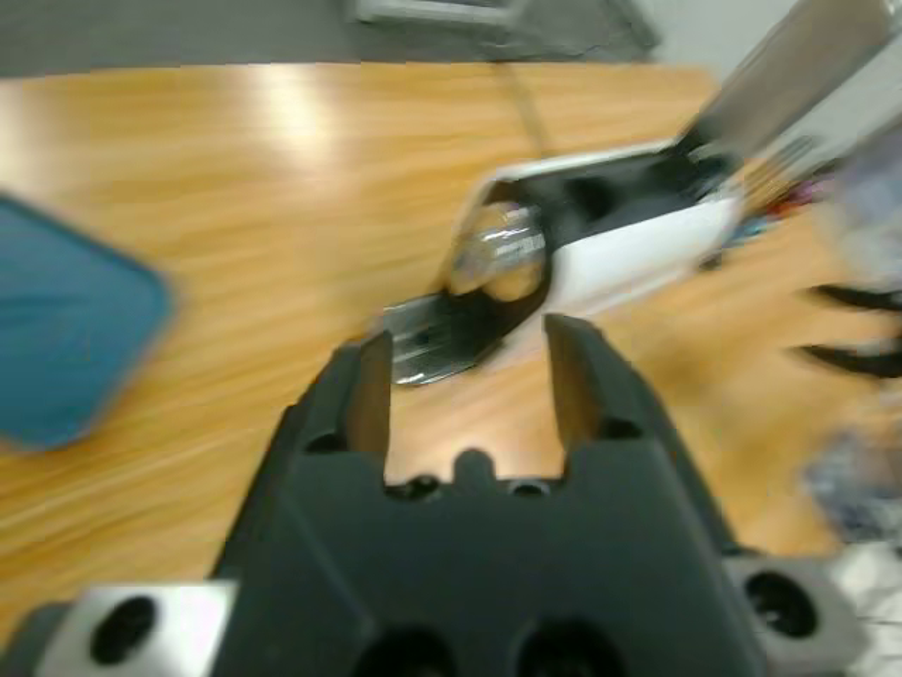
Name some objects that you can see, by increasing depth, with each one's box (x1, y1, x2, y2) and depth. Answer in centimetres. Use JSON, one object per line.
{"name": "white and black device", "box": [383, 0, 902, 385], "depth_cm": 25.1}
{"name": "blue plastic tray", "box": [0, 196, 173, 450], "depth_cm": 32.5}

